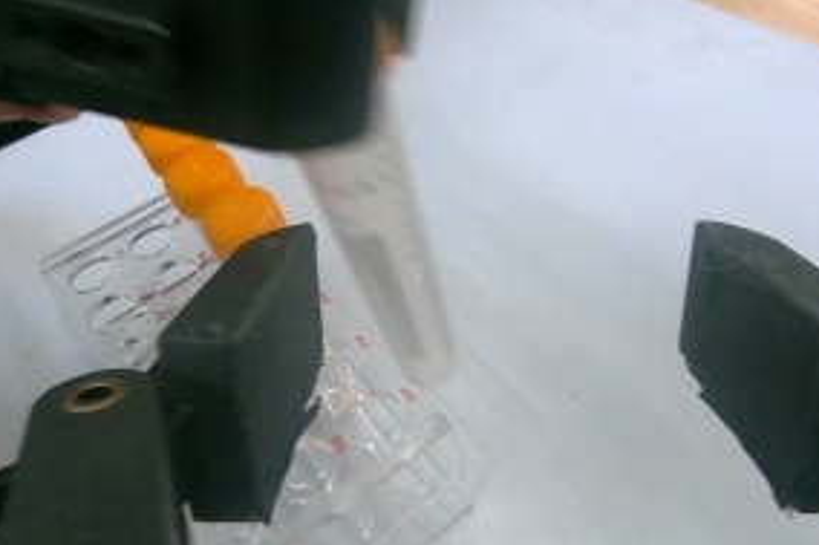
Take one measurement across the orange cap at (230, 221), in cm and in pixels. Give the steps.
Real span ≈ 2.0 cm
Edge pixels: (206, 235), (271, 199)
Apparent span = √((271 - 206)² + (235 - 199)²) = 74 px
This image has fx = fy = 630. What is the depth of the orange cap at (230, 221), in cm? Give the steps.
Depth = focal length × real span / apparent span = 630 × 2.0 / 74 = 17.0 cm
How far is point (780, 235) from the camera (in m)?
0.298
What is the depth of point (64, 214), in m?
0.356
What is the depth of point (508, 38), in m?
0.429
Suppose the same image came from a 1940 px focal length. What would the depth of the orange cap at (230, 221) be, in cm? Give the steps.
Depth = focal length × real span / apparent span = 1940 × 2.0 / 74 = 52.4 cm
